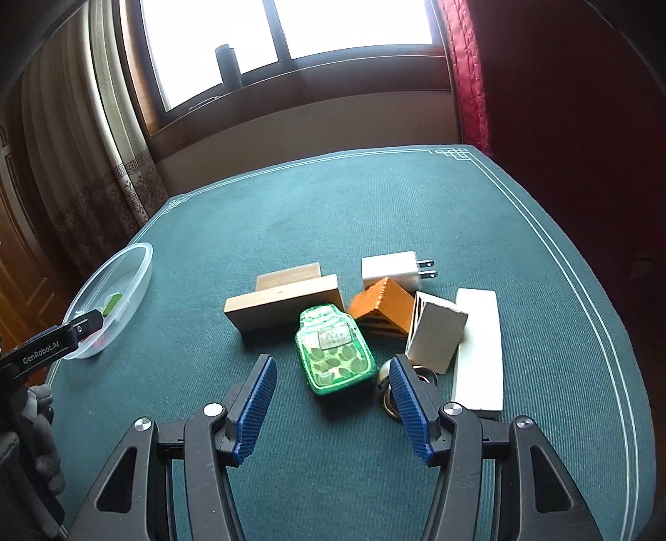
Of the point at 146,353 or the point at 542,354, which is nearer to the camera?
the point at 542,354

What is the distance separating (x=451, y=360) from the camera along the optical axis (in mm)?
151

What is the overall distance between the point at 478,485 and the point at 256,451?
135 mm

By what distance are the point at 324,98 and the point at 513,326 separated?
71.9cm

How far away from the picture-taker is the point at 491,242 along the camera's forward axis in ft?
0.718

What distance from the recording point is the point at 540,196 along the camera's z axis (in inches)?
15.91

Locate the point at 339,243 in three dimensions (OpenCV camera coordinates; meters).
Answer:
(0.005, -0.050, 0.261)

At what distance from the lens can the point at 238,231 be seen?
33.0cm

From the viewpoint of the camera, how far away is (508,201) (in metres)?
0.265

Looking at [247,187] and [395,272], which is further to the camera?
[247,187]

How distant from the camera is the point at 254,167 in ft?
2.389

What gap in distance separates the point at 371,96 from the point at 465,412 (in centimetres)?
75.2

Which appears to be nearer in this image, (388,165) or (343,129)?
(388,165)

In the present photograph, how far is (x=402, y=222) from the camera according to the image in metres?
0.267

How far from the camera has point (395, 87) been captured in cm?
52.0

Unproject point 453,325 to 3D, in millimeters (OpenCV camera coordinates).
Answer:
(72, 20, 142)

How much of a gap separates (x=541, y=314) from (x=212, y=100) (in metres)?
0.925
